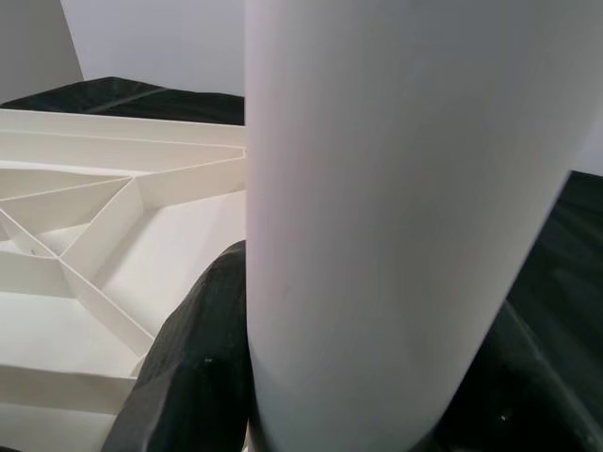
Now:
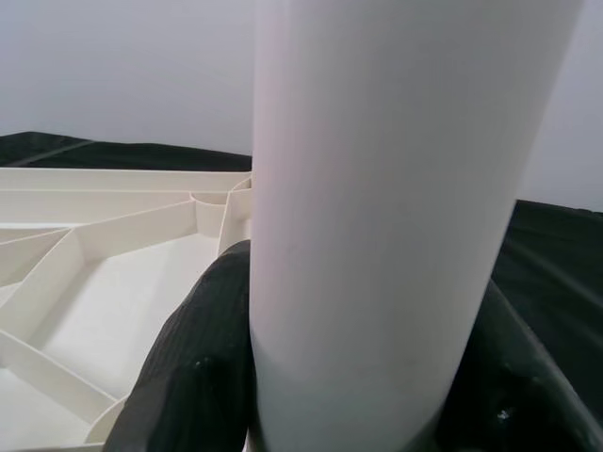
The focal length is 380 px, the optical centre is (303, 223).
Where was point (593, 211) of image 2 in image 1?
out of view
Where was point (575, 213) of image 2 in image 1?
out of view
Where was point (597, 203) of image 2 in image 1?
out of view
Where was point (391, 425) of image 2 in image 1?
out of view
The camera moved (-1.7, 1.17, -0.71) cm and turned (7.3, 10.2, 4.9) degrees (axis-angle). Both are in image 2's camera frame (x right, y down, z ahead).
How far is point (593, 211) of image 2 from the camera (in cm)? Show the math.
Same point in image 1: out of view, so can't triangulate
Depth by eye: about 50.0 cm
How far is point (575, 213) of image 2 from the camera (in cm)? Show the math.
Same point in image 1: out of view, so can't triangulate
Depth by eye: about 50.4 cm
